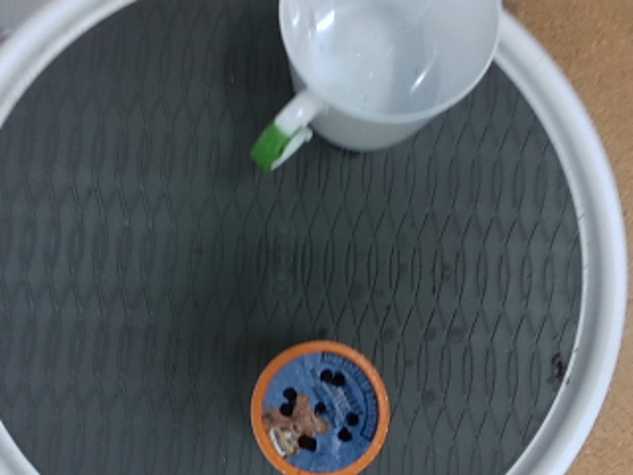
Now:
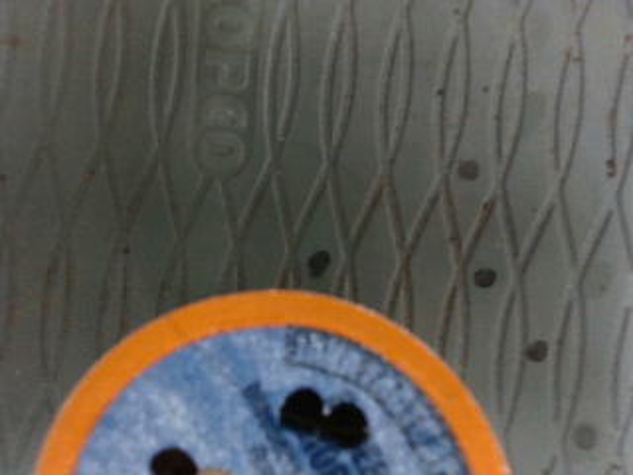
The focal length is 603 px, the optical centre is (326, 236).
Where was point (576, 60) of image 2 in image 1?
[418, 251]
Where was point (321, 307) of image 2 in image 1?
[330, 345]
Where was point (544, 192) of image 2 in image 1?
[409, 301]
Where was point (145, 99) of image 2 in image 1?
[253, 271]
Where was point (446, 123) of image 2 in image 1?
[370, 275]
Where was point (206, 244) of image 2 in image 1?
[278, 327]
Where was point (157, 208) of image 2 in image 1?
[258, 313]
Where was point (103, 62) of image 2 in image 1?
[236, 257]
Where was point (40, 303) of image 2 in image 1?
[212, 354]
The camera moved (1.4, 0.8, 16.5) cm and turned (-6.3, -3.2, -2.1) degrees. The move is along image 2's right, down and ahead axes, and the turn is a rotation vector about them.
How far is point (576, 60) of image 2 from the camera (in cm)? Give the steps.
Match in image 1: (418, 251)
Lens distortion: small
Corrected for the turn = (418, 251) rotated by (6.3, 3.2, 2.1) degrees = (454, 188)
Parallax in y = 188 - 60 = 128 px
Pixels from centre = 188 - 236 = -48 px
Depth = (focal length · move down - pixels from centre · move ahead) / parallax = (603 · 0.8 - (-48) · 16.5) / 128 = (482.4 - (-792)) / 128 = 1274.4 / 128 = 10.0 cm
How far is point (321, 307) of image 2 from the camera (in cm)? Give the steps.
Match in image 1: (330, 345)
Lens distortion: small
Corrected for the turn = (330, 345) rotated by (6.3, 3.2, 2.1) degrees = (361, 278)
Parallax in x = 361 - 321 = 40 px
Pixels from centre = 361 - 326 = 35 px
Depth = (focal length · move right - pixels from centre · move ahead) / parallax = (603 · 1.4 - 35 · 16.5) / 40 = (844.2 - 577.5) / 40 = 266.7 / 40 = 6.7 cm
